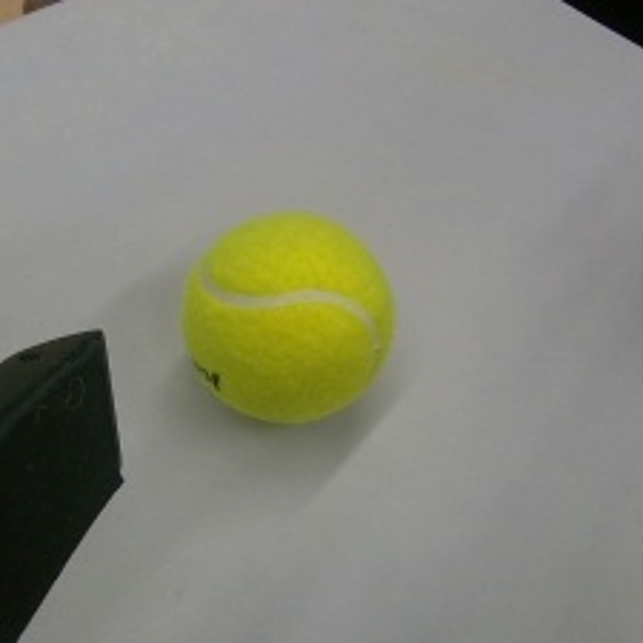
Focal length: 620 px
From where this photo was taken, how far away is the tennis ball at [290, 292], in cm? about 16.8 centimetres
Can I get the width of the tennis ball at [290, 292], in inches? about 2.4 inches
